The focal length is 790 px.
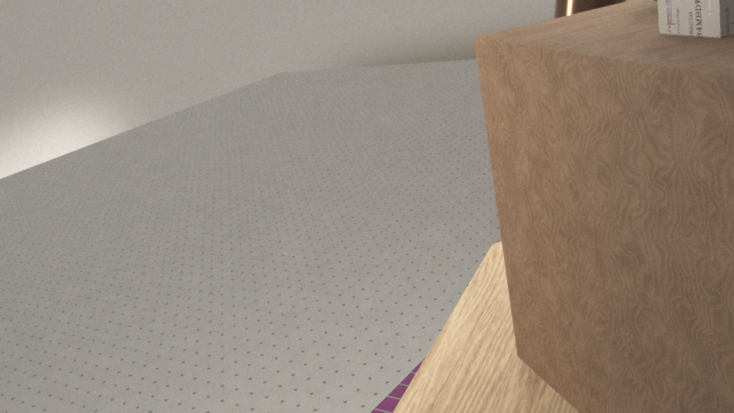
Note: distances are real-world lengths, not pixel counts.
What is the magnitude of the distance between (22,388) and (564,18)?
6.714 feet

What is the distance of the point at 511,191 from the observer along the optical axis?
0.60 metres

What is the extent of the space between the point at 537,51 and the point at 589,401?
257 mm

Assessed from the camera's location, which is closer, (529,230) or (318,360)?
(529,230)

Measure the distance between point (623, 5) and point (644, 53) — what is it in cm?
19.9

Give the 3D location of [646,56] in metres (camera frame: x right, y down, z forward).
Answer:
(0.149, -0.080, 0.420)

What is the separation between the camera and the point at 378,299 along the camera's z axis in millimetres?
2311

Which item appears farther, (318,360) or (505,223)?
(318,360)

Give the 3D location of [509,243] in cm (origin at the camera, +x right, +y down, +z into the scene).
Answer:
(11.5, 3.0, 63.7)

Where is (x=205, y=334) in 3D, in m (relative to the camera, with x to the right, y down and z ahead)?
(-0.472, 0.374, 2.302)

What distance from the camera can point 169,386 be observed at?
205.6cm

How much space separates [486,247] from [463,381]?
6.180ft

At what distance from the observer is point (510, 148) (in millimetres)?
586

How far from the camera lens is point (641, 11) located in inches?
22.25

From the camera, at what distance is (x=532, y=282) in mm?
614

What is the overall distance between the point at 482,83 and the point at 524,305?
183mm

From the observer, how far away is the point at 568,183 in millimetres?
517

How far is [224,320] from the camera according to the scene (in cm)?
236.7

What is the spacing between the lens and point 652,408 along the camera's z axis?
49.1cm

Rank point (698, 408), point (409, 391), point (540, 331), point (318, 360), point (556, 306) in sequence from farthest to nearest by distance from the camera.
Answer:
point (318, 360) > point (409, 391) > point (540, 331) > point (556, 306) > point (698, 408)

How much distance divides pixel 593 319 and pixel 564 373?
0.276 ft

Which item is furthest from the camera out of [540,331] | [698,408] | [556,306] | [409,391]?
[409,391]
